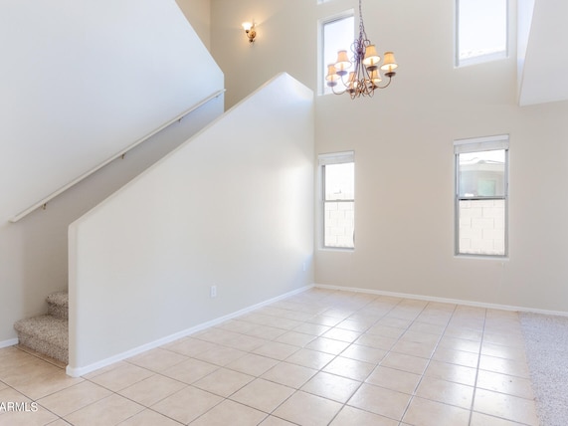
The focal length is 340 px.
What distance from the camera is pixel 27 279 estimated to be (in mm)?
3198

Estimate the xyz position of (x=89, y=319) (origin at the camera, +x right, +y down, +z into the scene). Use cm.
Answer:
(-147, 80, 257)

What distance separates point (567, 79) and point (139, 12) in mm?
4726

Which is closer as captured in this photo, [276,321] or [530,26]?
[530,26]

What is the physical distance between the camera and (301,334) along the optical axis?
134 inches

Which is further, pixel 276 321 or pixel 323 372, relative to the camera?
pixel 276 321

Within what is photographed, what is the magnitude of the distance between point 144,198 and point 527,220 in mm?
4331

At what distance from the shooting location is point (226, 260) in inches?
151

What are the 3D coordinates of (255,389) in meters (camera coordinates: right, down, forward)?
(-0.20, 1.22, 2.35)

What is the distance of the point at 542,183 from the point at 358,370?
10.7 feet

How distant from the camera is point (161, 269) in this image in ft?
10.3

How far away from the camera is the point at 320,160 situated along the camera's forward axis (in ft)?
18.4

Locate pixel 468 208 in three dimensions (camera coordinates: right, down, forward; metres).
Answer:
(2.48, -0.06, 4.56)

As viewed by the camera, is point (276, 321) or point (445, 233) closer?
point (276, 321)

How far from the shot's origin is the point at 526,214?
13.5 ft

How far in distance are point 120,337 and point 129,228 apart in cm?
90

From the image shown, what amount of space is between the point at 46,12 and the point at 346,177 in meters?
4.15

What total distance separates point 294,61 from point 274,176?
8.11 ft

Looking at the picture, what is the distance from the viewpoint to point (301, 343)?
3169 millimetres

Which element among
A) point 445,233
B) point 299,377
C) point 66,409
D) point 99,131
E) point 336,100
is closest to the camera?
point 66,409

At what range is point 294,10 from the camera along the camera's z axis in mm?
5850

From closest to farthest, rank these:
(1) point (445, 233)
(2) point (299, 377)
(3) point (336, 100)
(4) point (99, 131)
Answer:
1. (2) point (299, 377)
2. (4) point (99, 131)
3. (1) point (445, 233)
4. (3) point (336, 100)

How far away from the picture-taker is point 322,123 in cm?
556
